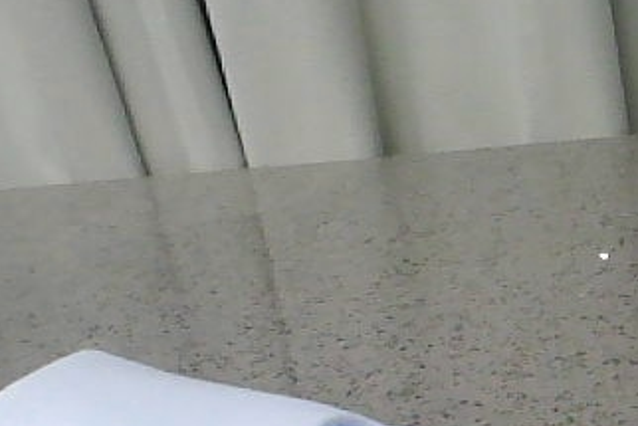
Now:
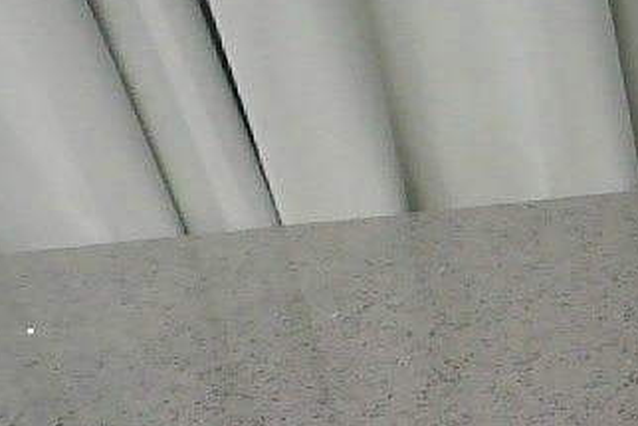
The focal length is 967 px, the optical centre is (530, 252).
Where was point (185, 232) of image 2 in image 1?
[146, 174]
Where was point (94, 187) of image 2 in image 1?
[53, 122]
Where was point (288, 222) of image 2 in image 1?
[255, 165]
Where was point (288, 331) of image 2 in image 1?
[238, 242]
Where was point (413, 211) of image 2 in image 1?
[387, 155]
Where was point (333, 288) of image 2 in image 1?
[293, 210]
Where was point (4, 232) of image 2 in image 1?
out of view
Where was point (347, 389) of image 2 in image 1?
[294, 282]
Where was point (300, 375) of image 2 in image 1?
[244, 273]
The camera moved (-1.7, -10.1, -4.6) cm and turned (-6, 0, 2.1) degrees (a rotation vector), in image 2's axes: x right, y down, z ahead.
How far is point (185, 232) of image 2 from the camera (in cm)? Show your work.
In image 1: (146, 174)
Lens distortion: small
Corrected for the turn = (146, 174) rotated by (6, 0, -2.1) degrees = (136, 85)
Parallax in y = 85 − 232 = -147 px
Pixels from centre = 85 − 252 = -167 px
Depth = (focal length × move down − pixels from centre × move ahead) / parallax = (967 × (-10.1) − (-167) × (-4.6)) / (-147) = (-9766.7 − 768.2) / (-147) = -10534.9 / (-147) = 71.7 cm
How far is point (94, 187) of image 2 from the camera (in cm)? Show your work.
In image 1: (53, 122)
Lens distortion: small
Corrected for the turn = (53, 122) rotated by (6, 0, -2.1) degrees = (38, 35)
Parallax in y = 35 − 187 = -152 px
Pixels from centre = 35 − 252 = -217 px
Depth = (focal length × move down − pixels from centre × move ahead) / parallax = (967 × (-10.1) − (-217) × (-4.6)) / (-152) = (-9766.7 − 998.2) / (-152) = -10764.9 / (-152) = 70.8 cm
